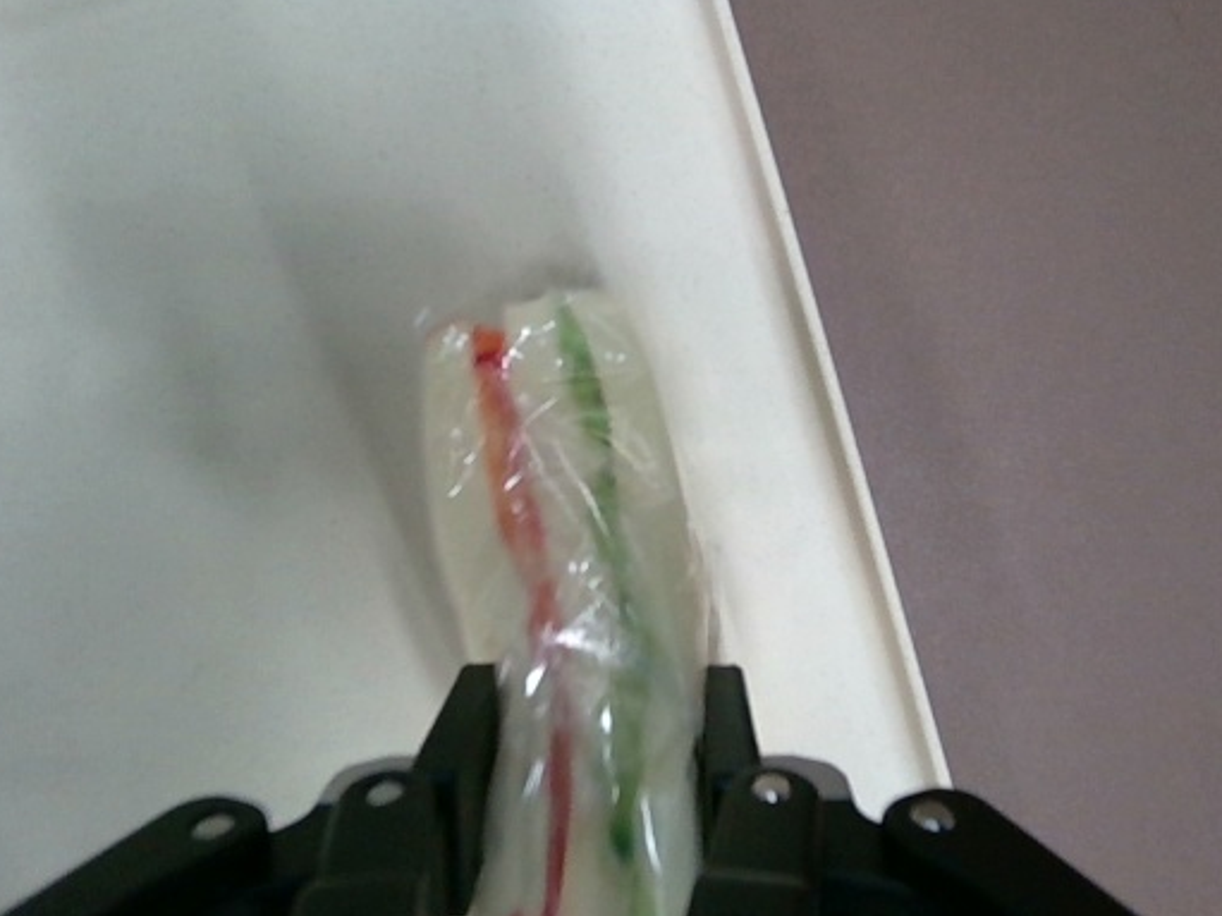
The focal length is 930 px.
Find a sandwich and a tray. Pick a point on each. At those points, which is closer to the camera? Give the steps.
Sandwich: pixel (565, 560), depth ≈ 15.4 cm
Tray: pixel (180, 247), depth ≈ 22.3 cm
Comparison: 15.4 < 22.3
Closer to the camera: sandwich
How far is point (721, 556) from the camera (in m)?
0.231
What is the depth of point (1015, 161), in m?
0.227
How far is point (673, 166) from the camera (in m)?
0.224
